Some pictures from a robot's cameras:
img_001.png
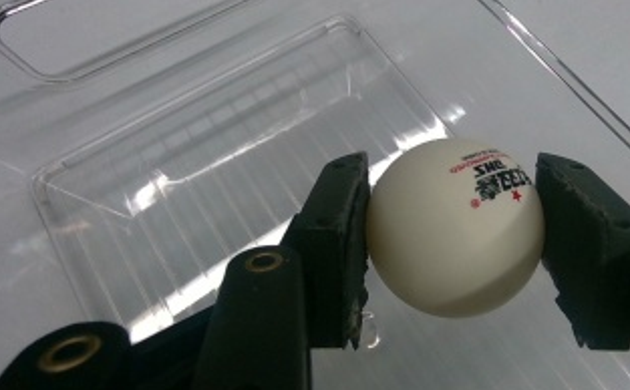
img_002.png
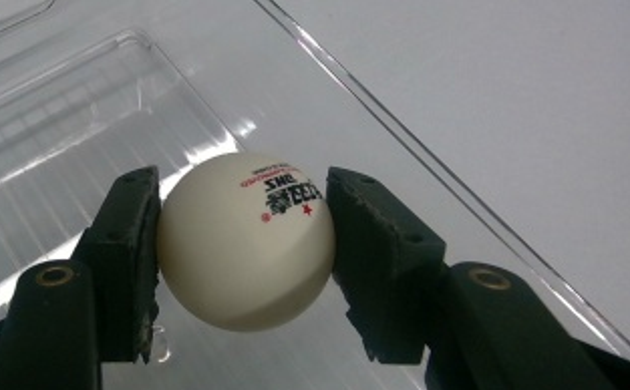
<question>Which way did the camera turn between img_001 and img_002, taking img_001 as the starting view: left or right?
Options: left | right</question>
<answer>right</answer>
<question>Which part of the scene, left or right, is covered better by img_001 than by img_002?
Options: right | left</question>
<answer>left</answer>
